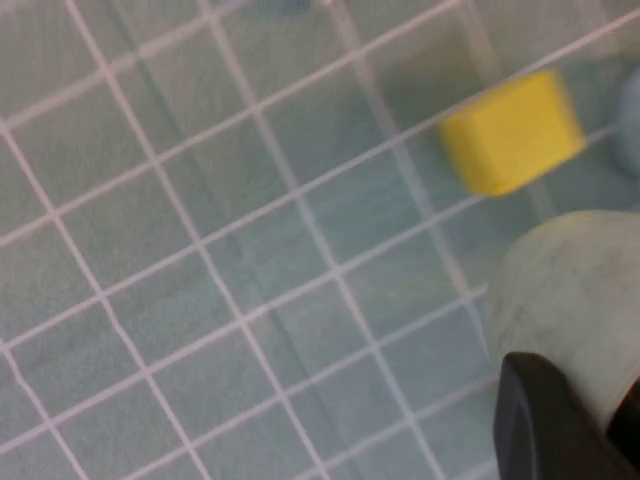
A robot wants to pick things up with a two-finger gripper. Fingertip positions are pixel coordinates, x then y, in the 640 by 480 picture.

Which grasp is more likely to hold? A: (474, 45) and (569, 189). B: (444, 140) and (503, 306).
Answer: A

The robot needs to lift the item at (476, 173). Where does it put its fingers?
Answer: [[477, 40], [552, 207]]

